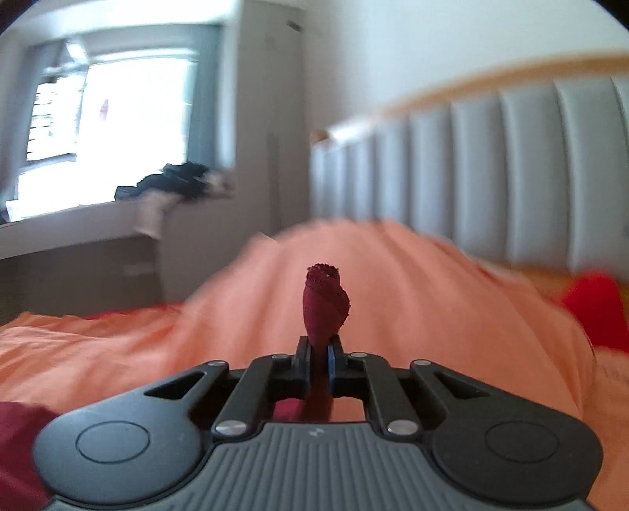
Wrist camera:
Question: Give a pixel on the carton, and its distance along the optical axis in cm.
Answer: Carton not found.

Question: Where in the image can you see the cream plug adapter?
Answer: Not in the image.

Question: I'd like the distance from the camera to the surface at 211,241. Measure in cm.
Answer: 163

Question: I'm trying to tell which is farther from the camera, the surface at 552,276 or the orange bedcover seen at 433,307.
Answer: surface at 552,276

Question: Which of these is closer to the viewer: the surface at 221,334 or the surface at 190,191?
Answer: surface at 221,334

